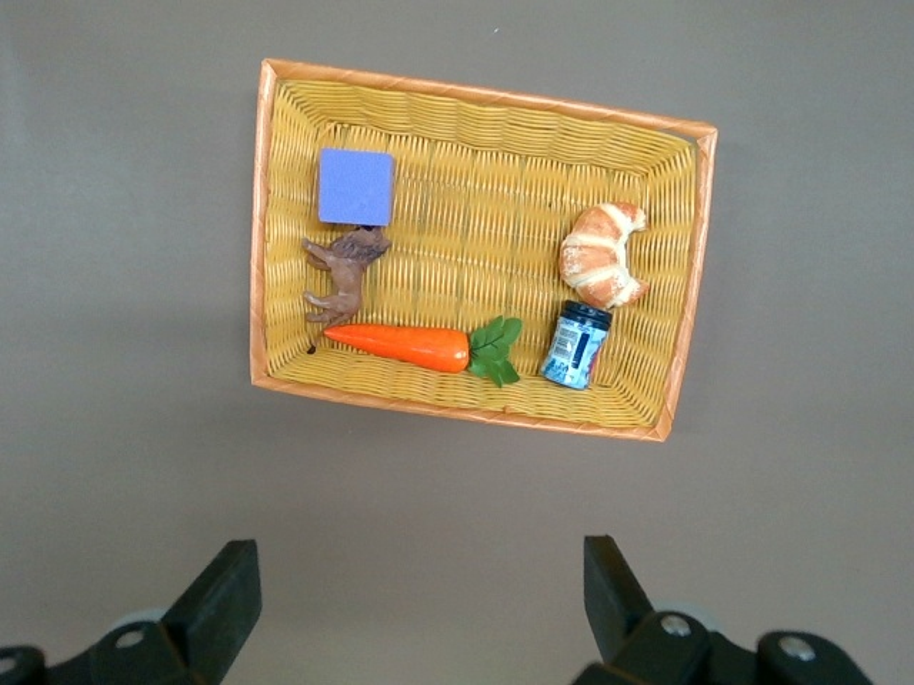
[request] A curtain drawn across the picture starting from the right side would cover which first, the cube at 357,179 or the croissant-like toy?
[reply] the croissant-like toy
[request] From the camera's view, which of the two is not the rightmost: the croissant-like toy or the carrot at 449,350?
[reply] the carrot
